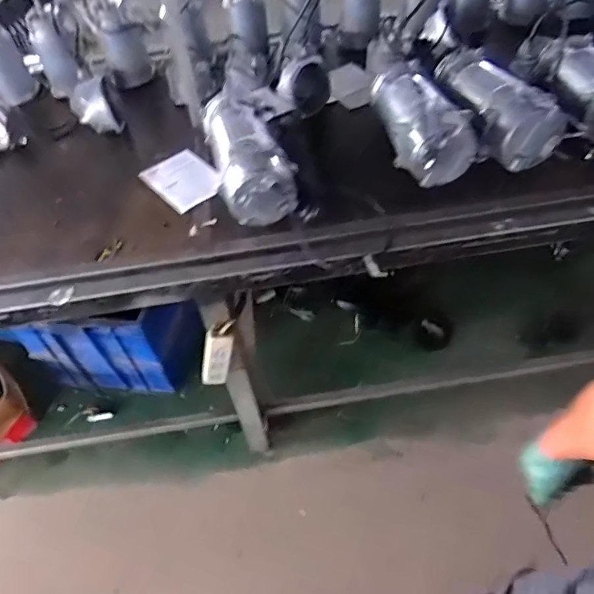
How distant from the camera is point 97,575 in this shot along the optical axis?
1.25 metres

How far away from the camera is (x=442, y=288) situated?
204.2cm

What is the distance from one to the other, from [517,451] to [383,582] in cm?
54.2

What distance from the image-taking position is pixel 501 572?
1.25 metres

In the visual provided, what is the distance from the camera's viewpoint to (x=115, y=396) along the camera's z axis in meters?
1.85

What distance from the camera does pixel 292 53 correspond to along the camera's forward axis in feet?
4.75

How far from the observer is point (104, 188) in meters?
1.50

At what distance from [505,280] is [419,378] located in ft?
2.66

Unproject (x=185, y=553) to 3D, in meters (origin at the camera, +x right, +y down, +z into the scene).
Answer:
(-0.276, 0.634, 1.260)

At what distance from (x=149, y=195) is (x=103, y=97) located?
0.34 m

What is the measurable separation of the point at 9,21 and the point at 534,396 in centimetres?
192.8

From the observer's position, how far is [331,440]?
1624 mm

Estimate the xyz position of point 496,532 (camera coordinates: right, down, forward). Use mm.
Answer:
(514, 608, 1315)

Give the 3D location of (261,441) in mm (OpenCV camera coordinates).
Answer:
(-109, 449, 1581)

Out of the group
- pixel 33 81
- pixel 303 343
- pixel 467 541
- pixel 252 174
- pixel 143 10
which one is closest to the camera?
pixel 252 174

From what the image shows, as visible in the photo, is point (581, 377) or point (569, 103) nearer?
point (569, 103)

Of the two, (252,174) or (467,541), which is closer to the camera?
(252,174)

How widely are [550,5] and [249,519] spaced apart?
161.3 centimetres

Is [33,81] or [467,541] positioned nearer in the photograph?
[467,541]

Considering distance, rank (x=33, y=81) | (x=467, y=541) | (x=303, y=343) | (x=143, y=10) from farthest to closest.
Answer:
(x=303, y=343), (x=33, y=81), (x=143, y=10), (x=467, y=541)

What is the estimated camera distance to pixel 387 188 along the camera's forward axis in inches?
63.75

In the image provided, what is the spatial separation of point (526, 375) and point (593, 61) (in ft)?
2.80

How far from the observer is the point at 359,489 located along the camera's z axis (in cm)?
142.1
